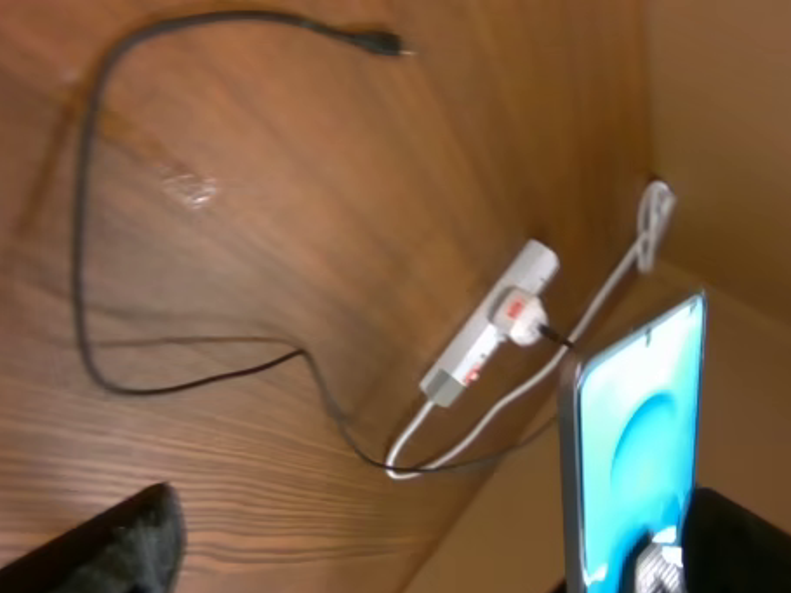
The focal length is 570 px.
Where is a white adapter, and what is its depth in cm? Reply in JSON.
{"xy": [456, 373], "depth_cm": 58.7}
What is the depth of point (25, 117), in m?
0.23
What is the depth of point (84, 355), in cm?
29.7
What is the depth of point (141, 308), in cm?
30.8
